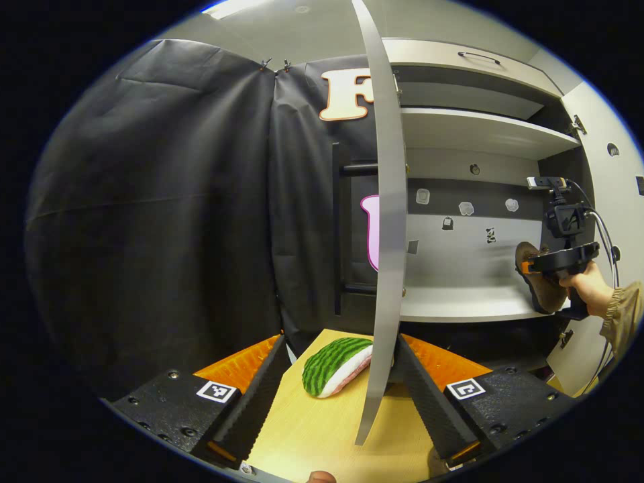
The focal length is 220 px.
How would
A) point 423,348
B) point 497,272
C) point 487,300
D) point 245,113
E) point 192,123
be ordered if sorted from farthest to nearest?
point 245,113, point 497,272, point 192,123, point 487,300, point 423,348

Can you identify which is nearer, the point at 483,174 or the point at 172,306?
the point at 172,306

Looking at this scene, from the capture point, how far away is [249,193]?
2.048 feet

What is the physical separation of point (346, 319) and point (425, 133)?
715mm

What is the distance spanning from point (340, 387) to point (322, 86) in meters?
1.142

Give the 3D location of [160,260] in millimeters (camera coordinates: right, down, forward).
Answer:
(-364, 46, 380)

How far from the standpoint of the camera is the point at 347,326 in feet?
2.423

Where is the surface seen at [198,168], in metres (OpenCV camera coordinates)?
(-0.326, -0.214, 0.464)

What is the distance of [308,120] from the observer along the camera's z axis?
2.135ft

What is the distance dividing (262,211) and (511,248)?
80.9 centimetres

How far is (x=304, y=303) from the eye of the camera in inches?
28.54

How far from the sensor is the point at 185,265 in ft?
1.429

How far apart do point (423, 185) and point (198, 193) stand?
613mm

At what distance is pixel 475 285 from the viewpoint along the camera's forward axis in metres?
0.452

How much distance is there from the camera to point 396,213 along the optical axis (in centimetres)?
10.1

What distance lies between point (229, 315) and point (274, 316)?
18.7 centimetres

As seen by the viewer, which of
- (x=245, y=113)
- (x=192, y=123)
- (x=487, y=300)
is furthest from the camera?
(x=245, y=113)

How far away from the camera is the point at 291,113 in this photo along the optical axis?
65.9 centimetres

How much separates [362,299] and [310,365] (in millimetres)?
312

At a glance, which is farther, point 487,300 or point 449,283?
point 449,283

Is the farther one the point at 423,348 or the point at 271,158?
the point at 271,158

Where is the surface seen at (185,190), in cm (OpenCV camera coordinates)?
(-33.7, -14.2, 43.6)

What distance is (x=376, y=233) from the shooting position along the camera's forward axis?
0.626 metres
